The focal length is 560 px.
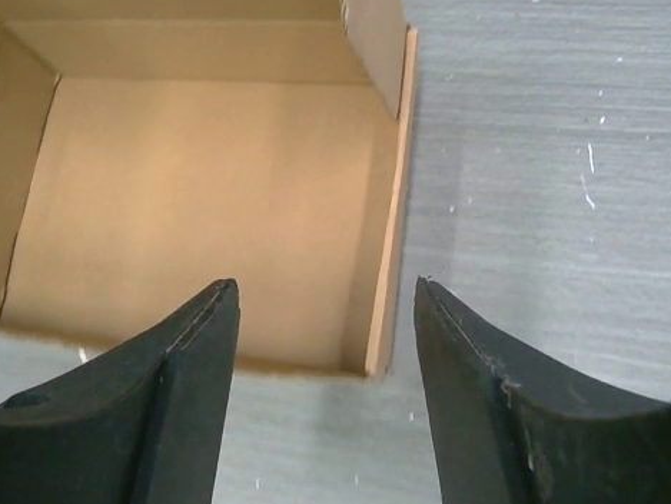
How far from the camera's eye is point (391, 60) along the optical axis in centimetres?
25.6

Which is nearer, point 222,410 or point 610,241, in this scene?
point 222,410

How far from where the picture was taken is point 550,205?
32.2cm

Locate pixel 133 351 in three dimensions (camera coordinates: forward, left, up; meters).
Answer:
(0.098, 0.035, -0.017)

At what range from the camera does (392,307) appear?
0.995 feet

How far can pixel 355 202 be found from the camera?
34.0cm

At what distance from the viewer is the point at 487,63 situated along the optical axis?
1.137ft

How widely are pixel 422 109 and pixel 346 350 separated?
0.504 feet

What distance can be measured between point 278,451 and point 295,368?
46 millimetres

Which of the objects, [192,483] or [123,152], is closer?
[192,483]

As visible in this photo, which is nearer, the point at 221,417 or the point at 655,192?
the point at 221,417

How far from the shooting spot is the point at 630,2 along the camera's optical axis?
0.340m

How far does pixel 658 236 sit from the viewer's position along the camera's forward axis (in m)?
0.309

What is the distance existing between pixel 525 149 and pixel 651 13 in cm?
11.8

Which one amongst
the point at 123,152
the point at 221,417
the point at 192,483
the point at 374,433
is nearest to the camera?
the point at 192,483

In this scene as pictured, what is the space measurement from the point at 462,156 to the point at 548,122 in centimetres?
5.5

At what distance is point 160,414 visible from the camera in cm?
8.7

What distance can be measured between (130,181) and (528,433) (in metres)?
0.347

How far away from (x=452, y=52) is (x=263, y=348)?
218 mm

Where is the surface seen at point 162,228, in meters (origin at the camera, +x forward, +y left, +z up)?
(0.357, 0.110, 0.015)

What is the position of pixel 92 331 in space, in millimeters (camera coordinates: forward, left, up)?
(351, 152, -49)

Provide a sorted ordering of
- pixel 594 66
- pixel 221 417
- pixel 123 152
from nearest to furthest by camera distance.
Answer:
pixel 221 417 → pixel 594 66 → pixel 123 152

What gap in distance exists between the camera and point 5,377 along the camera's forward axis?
354 millimetres
